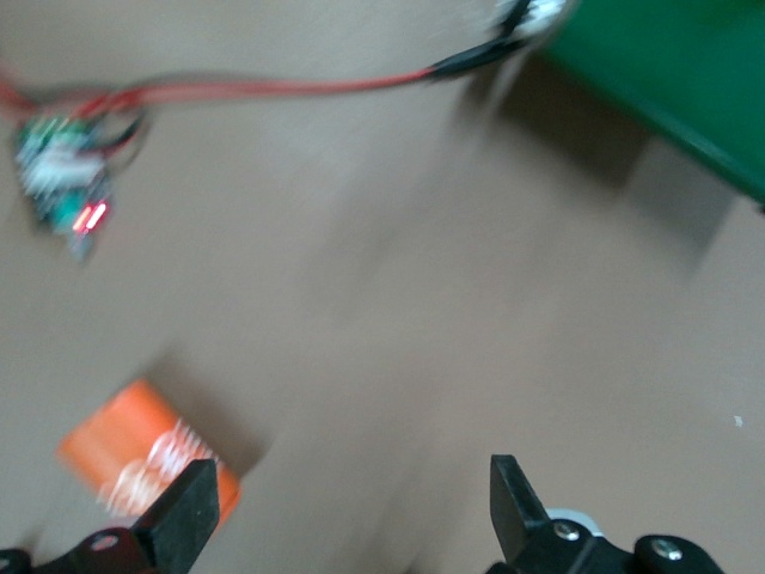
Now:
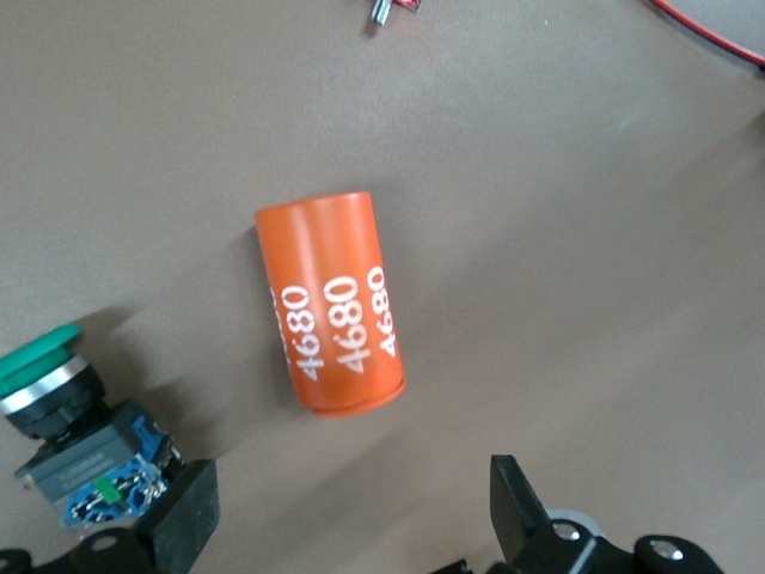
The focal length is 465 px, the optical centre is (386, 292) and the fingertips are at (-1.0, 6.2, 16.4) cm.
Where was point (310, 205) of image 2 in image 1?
[89, 426]
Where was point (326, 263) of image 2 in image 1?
[122, 454]
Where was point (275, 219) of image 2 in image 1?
[73, 445]
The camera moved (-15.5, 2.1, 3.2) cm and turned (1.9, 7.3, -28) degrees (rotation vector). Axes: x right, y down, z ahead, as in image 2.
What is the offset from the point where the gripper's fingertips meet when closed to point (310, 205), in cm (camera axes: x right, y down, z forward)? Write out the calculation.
Match in image 1: (89, 426)
Lens distortion: small
Without the rotation = (89, 426) rotated by (-1.9, -7.3, 28) degrees = (-39, 269)
Disparity in x = -39 − 310 = -349 px
Pixels from centre = -39 − 386 = -425 px
Depth = (focal length × move right − pixels from centre × move ahead) / disparity = (465 × (-15.5) − (-425) × 3.2) / (-349) = (-7207.5 − (-1360)) / (-349) = -5847.5 / (-349) = 16.8 cm
Right of the camera = (x − centre x) × depth / focal length = (310 − 386) × 16.8 / 465 = -2.7 cm
Down from the camera = (y − centre y) × depth / focal length = (205 − 292) × 16.8 / 465 = -3.1 cm
From the fingertips = (right, down, depth) − fingertips = (-2.7, -3.1, 16.8) − (-1.0, 6.2, 16.4) = (-1.7, -9.3, 0.4) cm
Is that point where the fingertips would close? no
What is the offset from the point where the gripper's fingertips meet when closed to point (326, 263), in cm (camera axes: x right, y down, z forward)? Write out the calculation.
Match in image 1: (122, 454)
Lens distortion: small
Without the rotation = (122, 454) rotated by (-1.9, -7.3, 28) degrees = (-19, 313)
Disparity in x = -19 − 326 = -345 px
Pixels from centre = -19 − 386 = -405 px
Depth = (focal length × move right − pixels from centre × move ahead) / disparity = (465 × (-15.5) − (-405) × 3.2) / (-345) = (-7207.5 − (-1296)) / (-345) = -5911.5 / (-345) = 17.1 cm
Right of the camera = (x − centre x) × depth / focal length = (326 − 386) × 17.1 / 465 = -2.2 cm
Down from the camera = (y − centre y) × depth / focal length = (263 − 292) × 17.1 / 465 = -1.1 cm
From the fingertips = (right, down, depth) − fingertips = (-2.2, -1.1, 17.1) − (-1.0, 6.2, 16.4) = (-1.2, -7.3, 0.7) cm
Is that point where the fingertips would close? no
